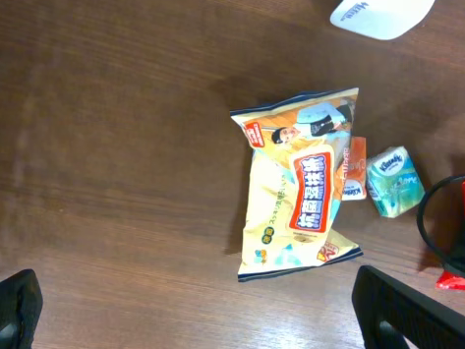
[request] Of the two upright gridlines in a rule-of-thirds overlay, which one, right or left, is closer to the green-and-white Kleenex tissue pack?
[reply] Right
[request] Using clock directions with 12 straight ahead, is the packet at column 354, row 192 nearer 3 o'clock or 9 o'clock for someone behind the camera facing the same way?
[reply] 3 o'clock
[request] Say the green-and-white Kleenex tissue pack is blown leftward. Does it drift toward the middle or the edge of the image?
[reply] The middle
